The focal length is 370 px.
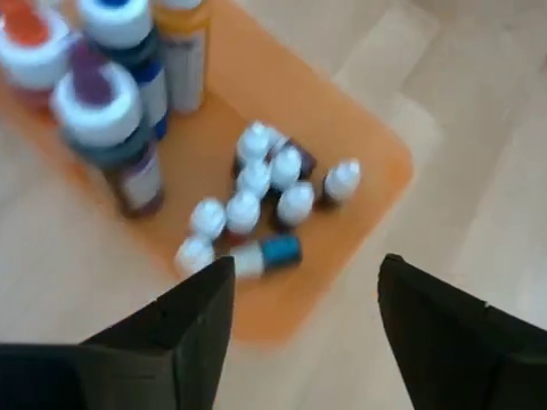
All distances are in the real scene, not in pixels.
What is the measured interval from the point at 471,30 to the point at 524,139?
0.124m

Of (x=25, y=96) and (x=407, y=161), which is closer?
(x=25, y=96)

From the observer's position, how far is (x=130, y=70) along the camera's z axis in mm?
163

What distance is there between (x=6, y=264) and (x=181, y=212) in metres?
0.096

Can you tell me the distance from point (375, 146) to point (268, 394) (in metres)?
0.187

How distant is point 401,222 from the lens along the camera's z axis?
262 mm

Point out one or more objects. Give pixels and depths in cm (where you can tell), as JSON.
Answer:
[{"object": "food coloring", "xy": [243, 212], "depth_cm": 19.4}, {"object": "flat orange tray", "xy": [372, 148]}]

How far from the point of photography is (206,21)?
0.185 meters

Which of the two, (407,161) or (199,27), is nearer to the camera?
(199,27)

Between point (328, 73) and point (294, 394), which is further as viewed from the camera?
point (328, 73)

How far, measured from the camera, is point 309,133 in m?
0.269

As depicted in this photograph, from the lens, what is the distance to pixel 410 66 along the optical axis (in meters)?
0.326

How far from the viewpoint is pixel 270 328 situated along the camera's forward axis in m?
0.212

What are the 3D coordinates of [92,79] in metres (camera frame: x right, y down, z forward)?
(-0.063, -0.044, 0.127)

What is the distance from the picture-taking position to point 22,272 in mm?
189

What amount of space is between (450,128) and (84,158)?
0.921 feet

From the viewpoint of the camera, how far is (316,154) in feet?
0.866

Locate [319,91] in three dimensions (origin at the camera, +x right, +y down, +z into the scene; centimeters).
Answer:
(3.6, -8.8, 28.8)
